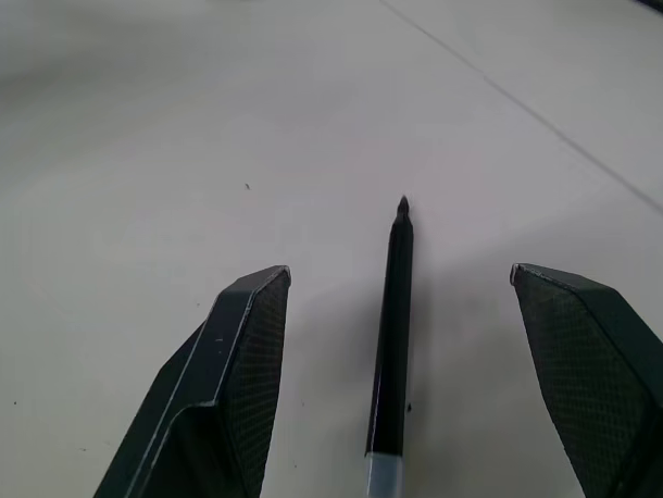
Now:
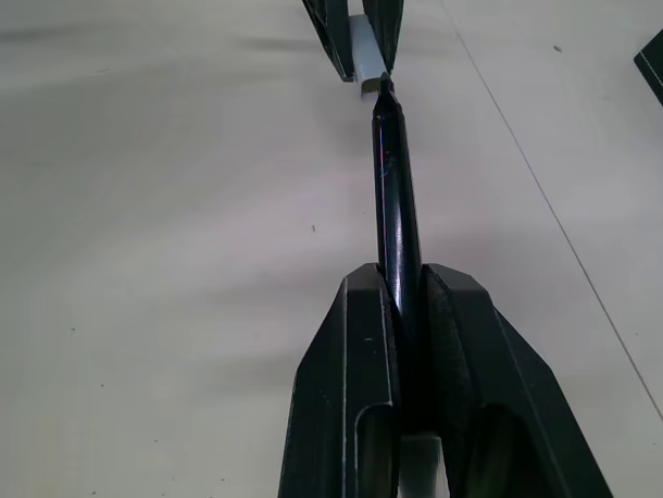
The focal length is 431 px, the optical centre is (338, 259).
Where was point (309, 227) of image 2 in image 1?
[242, 181]
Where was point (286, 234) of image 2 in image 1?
[219, 194]
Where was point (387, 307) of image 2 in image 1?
on the gripper
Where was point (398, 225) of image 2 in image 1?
moved
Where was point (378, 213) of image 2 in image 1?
moved
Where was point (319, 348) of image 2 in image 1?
on the gripper
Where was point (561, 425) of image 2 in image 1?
on the gripper
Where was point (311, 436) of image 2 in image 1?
on the gripper
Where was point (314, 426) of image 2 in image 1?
on the gripper
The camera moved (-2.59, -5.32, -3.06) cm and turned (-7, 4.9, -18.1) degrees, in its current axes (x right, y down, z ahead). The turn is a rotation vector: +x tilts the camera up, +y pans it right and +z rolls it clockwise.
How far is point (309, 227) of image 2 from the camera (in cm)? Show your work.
Same point in image 1: (242, 181)
Lens distortion: small
Without the rotation = (242, 181) rotated by (7, -4.9, 18.1) degrees = (238, 90)
Parallax in y = 90 - 227 = -137 px
Pixels from centre = 90 - 259 = -169 px
Depth = (focal length · move down - pixels from centre · move ahead) / parallax = (431 · (-5.32) - (-169) · (-3.06)) / (-137) = (-2292.92 - 517.14) / (-137) = -2810.06 / (-137) = 20.5 cm
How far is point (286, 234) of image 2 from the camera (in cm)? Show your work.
Same point in image 1: (219, 194)
Lens distortion: small
Without the rotation = (219, 194) rotated by (7, -4.9, 18.1) degrees = (211, 95)
Parallax in y = 95 - 234 = -139 px
Pixels from centre = 95 - 259 = -164 px
Depth = (focal length · move down - pixels from centre · move ahead) / parallax = (431 · (-5.32) - (-164) · (-3.06)) / (-139) = (-2292.92 - 501.84) / (-139) = -2794.76 / (-139) = 20.1 cm
